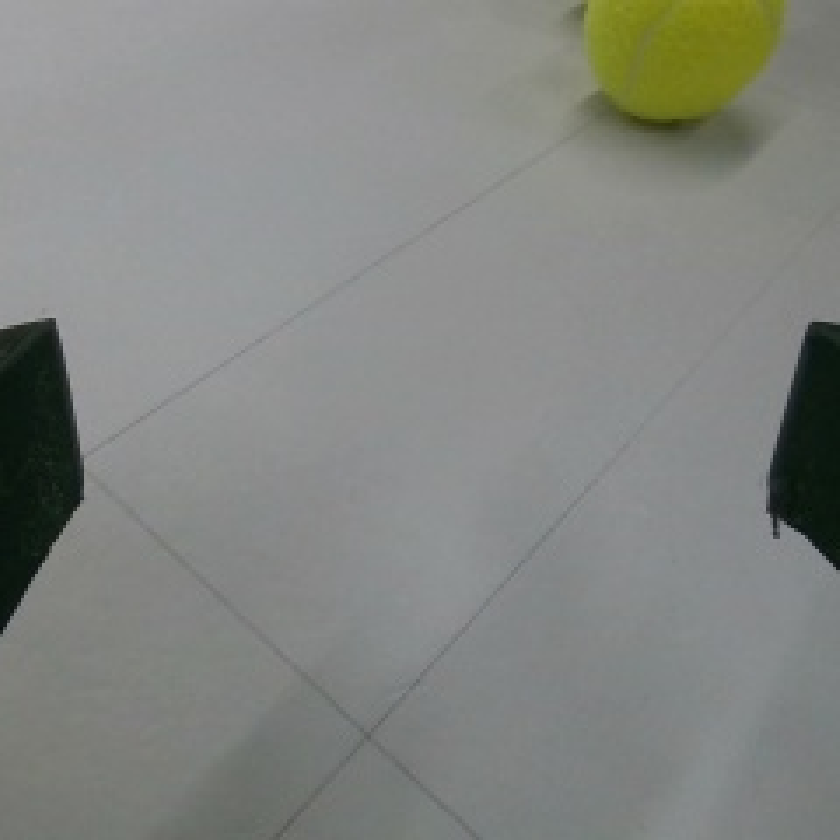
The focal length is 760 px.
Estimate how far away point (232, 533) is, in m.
0.152
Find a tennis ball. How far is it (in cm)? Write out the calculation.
Location: (680, 50)
Endpoints: (593, 61), (764, 61)
Size in the image = 764 - 593 = 171 px
Physical size ≈ 5.6 cm
Depth = focal length × physical size / size in the image = 760 × 5.6 / 171 = 24.9 cm
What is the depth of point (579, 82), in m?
0.309
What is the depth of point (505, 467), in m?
0.167
